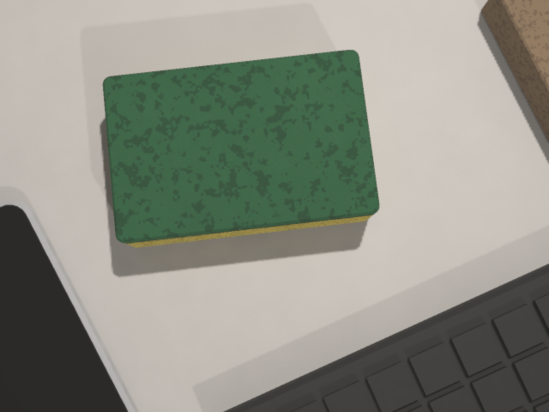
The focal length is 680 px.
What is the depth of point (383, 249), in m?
0.30
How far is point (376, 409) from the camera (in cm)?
27.5
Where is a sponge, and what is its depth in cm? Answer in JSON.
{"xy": [239, 148], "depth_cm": 27.3}
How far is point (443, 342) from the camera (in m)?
0.28
